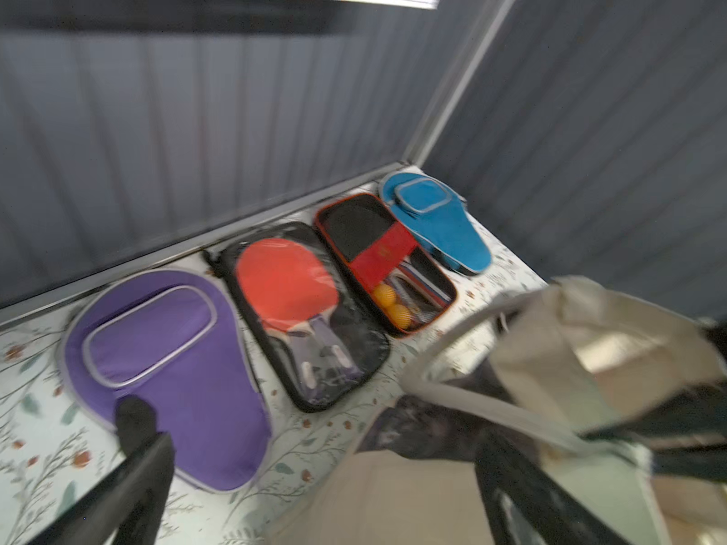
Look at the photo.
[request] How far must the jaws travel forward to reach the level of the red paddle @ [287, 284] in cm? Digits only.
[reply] 34.8
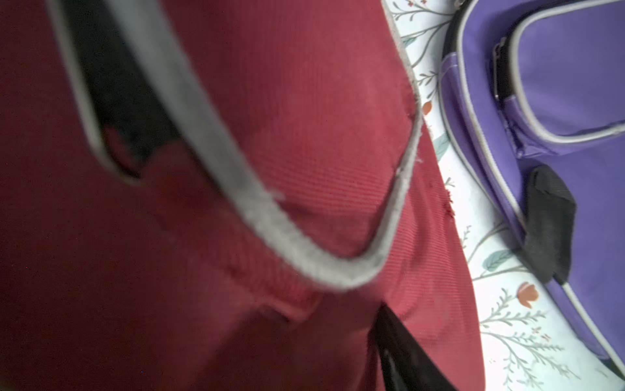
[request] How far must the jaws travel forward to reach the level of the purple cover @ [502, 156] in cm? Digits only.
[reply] 7.0
